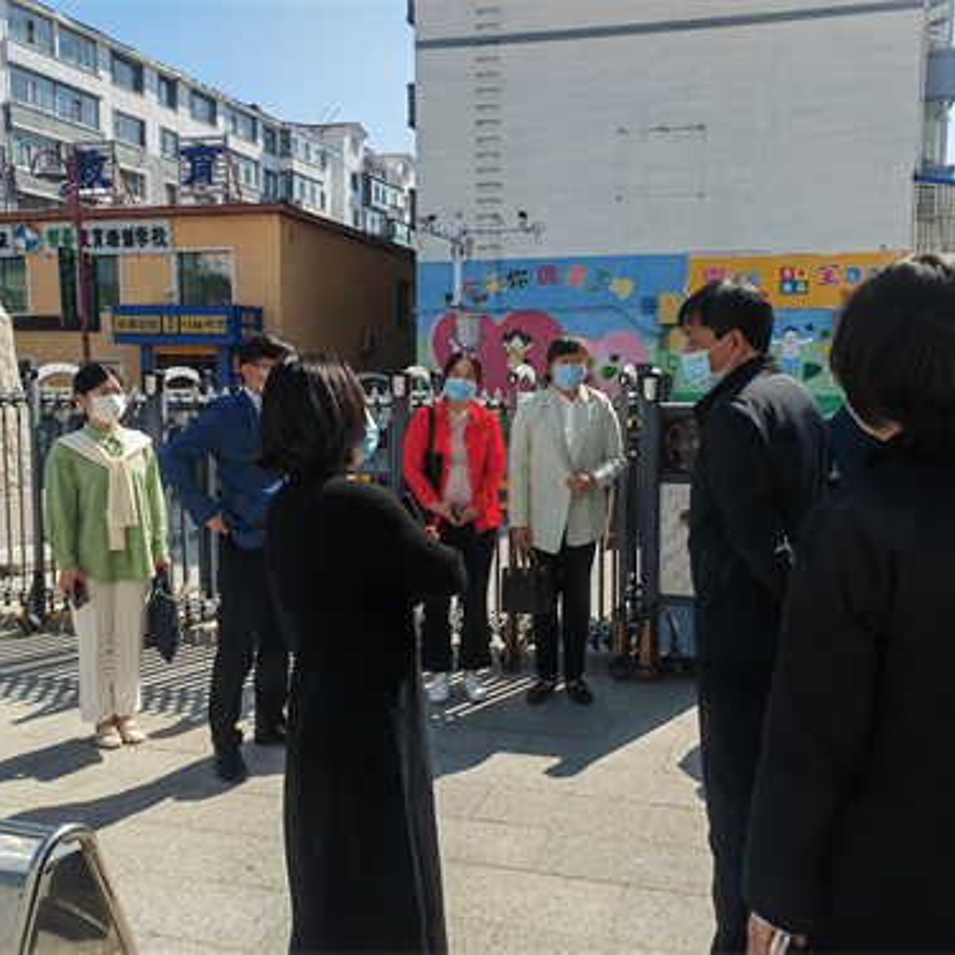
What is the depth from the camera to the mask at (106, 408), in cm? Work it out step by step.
Edges: (90, 406), (126, 406)
True span across the line of sight ~ 14.7 cm
Apparent span = 126 - 90 = 36 px
Focal length ~ 990 px
Depth = focal length * true span / apparent span = 990 * 14.7 / 36 = 404.2 cm
